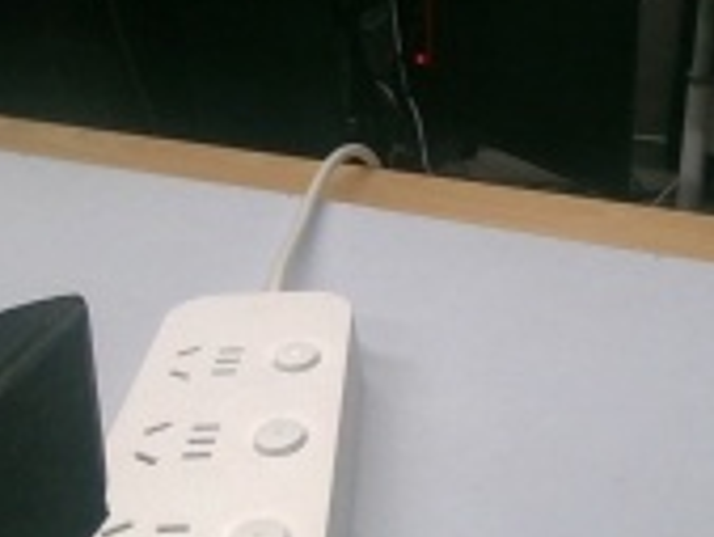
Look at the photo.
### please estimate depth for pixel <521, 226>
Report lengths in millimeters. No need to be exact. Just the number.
485

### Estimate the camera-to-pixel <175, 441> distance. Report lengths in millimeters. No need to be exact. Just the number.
263

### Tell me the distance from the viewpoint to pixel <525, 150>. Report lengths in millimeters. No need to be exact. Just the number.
2269

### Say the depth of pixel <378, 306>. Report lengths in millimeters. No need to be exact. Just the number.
391

